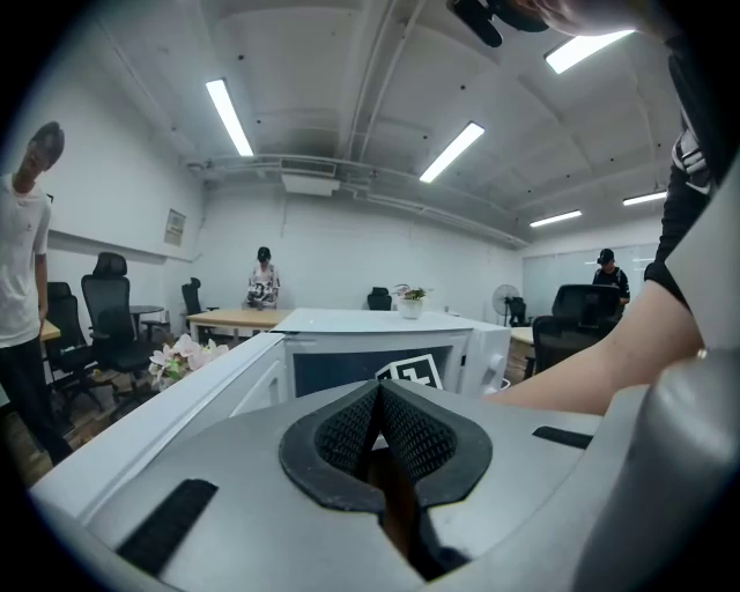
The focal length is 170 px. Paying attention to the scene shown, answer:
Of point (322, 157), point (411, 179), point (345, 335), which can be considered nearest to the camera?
point (345, 335)

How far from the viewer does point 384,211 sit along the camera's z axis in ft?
12.129

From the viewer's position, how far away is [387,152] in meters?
2.812

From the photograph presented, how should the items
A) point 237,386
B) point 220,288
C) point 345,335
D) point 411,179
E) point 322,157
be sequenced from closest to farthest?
1. point 237,386
2. point 345,335
3. point 322,157
4. point 220,288
5. point 411,179

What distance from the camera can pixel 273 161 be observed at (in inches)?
97.69

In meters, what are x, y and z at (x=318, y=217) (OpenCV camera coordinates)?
(-1.150, -1.599, 3.341)

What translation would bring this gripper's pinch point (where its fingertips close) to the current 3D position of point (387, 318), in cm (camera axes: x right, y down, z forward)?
(2.5, 0.4, 31.8)

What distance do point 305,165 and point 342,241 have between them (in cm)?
158.0

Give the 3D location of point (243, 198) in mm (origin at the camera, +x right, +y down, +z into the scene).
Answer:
(-2737, -2033, 2873)

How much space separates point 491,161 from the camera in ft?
8.593

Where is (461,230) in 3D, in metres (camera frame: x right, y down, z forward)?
(2.347, -1.739, 4.255)

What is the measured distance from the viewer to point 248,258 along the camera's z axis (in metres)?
2.988

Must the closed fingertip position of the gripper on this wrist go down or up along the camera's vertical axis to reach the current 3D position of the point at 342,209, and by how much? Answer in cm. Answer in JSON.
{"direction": "up", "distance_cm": 187.1}

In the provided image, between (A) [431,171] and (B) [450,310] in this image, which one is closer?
(A) [431,171]

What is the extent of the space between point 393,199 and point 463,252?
2399 mm

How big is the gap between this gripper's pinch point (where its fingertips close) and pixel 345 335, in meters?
0.165

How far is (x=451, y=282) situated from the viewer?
13.738ft

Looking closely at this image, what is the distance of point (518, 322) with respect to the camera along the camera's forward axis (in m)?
4.095

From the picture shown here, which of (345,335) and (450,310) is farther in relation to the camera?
(450,310)

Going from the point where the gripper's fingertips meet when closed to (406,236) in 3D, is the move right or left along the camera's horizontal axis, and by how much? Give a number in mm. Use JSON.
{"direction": "right", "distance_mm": 723}

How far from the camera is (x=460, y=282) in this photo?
426.8 cm

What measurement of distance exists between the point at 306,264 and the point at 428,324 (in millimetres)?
3360

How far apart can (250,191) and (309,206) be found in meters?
1.357

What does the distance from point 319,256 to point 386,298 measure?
5.277ft

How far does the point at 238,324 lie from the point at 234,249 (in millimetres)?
2444

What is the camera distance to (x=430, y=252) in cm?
401.5
